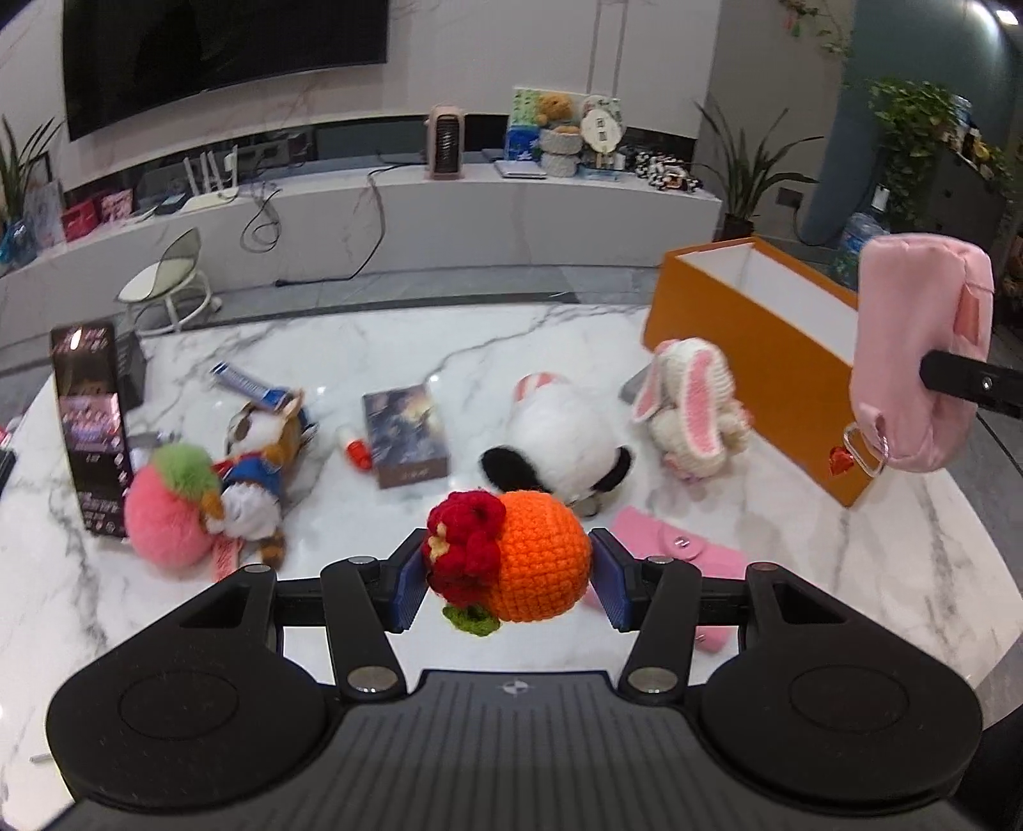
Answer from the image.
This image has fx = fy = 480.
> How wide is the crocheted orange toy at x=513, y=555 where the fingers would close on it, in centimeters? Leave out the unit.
4.4
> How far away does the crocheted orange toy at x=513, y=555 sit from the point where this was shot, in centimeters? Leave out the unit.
11.9
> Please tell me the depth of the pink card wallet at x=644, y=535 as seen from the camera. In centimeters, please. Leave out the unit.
31.9
